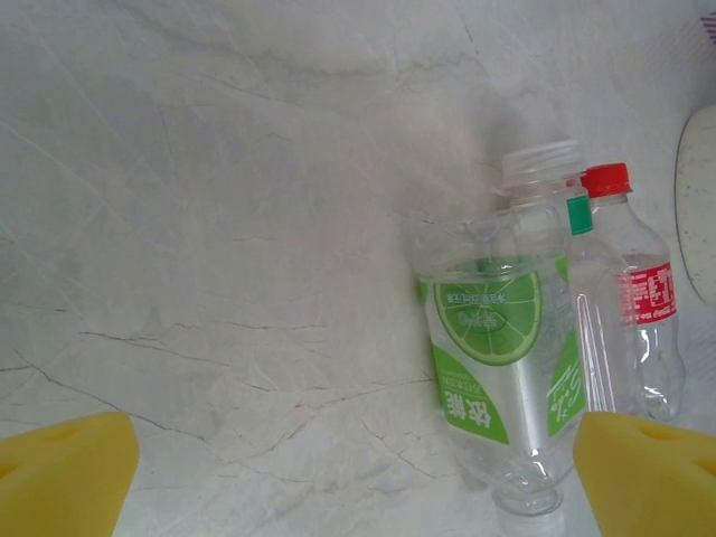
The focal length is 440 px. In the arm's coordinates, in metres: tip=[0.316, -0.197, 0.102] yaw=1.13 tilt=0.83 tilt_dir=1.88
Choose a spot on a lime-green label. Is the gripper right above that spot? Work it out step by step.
Lime-green label: pixel (565, 397)
Going straight down, the gripper lands at: (211, 382)
Gap right in the picture: about 0.133 m
Gap up in the picture: about -0.014 m
Picture right, in the arm's axes = (cos(yaw), sin(yaw)) = (cos(1.13), sin(1.13)) = (0.427, 0.904)
Picture up, in the arm's axes = (-sin(yaw), cos(yaw)) = (-0.904, 0.427)
Move = gap right * picture right + gap up * picture up = 0.133 * (0.427, 0.904) + (-0.014) * (-0.904, 0.427) = (0.069, 0.114) m
New position = tip + move = (0.316, -0.197) + (0.069, 0.114) = (0.385, -0.083) m
Distance to move = sqrt(0.069^2 + 0.114^2) = 0.133 m
Lined up (within 0.02 m)? 0.133 >= 0.02, so no
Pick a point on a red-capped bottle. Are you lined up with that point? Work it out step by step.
Red-capped bottle: pixel (620, 228)
Going straight down, the gripper lands at: (211, 382)
Gap right in the picture: about 0.223 m
Gap up in the picture: about 0.070 m
Picture right, in the arm's axes = (cos(yaw), sin(yaw)) = (cos(1.13), sin(1.13)) = (0.427, 0.904)
Picture up, in the arm's axes = (-sin(yaw), cos(yaw)) = (-0.904, 0.427)
Move = gap right * picture right + gap up * picture up = 0.223 * (0.427, 0.904) + 0.070 * (-0.904, 0.427) = (0.032, 0.231) m
New position = tip + move = (0.316, -0.197) + (0.032, 0.231) = (0.348, 0.034) m
Distance to move = sqrt(0.032^2 + 0.231^2) = 0.233 m
Lined up (within 0.02 m)? 0.233 >= 0.02, so no
